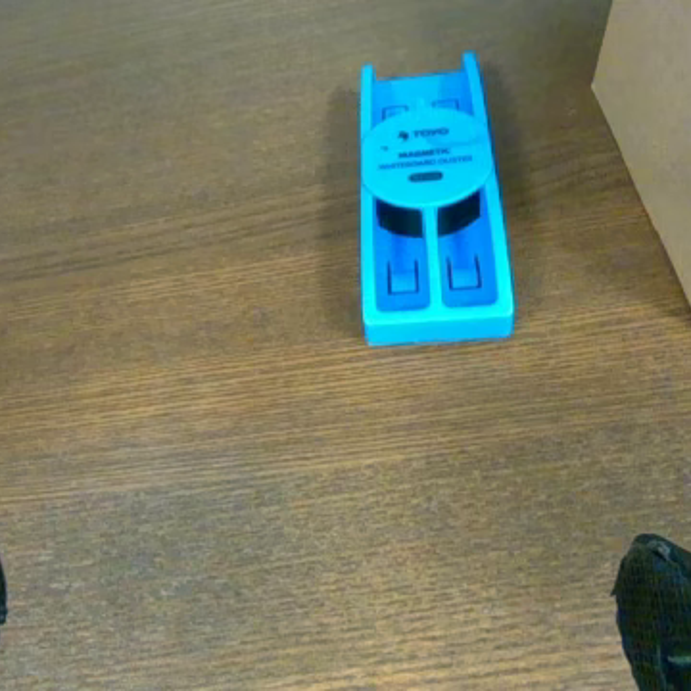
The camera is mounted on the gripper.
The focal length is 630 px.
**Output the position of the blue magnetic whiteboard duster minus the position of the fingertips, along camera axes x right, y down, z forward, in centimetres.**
(4.4, -6.3, 12.7)

